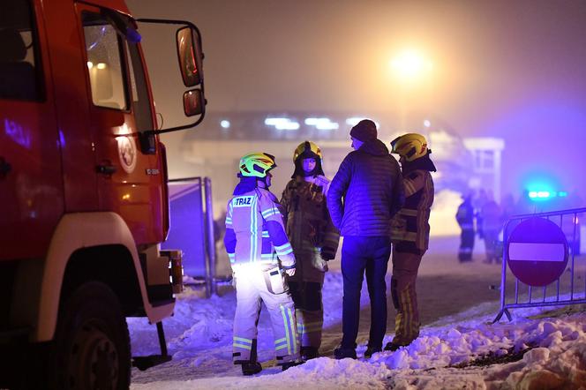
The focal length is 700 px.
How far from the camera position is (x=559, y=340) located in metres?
5.30

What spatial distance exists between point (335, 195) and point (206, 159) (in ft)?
167

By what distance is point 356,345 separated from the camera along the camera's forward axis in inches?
273

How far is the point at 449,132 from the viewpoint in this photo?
54406mm

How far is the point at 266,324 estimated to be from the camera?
32.9 ft

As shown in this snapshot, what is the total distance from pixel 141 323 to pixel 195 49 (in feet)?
17.7

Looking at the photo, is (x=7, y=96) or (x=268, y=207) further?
(x=268, y=207)

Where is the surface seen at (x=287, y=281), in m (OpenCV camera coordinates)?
(-0.05, 0.79, 6.41)

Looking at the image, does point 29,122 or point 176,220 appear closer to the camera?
point 29,122

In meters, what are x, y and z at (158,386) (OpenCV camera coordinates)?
(-1.10, 1.56, 5.68)

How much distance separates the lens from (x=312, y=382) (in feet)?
17.0

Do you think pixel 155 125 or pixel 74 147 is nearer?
pixel 74 147

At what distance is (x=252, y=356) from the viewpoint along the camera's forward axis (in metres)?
6.49

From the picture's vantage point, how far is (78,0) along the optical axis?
445cm

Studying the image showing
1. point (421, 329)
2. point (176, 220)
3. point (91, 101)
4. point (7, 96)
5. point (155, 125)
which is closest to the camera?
point (7, 96)

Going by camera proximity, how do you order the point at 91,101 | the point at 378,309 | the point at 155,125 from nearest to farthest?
the point at 91,101 < the point at 155,125 < the point at 378,309

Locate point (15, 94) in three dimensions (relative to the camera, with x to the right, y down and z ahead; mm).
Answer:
(-1479, -534, 3713)

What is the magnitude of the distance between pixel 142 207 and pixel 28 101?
1397 millimetres

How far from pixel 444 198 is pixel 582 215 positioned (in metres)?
37.4

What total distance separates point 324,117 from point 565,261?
4893cm

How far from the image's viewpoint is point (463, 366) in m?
5.34

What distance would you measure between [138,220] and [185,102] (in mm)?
945

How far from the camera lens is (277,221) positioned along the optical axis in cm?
615
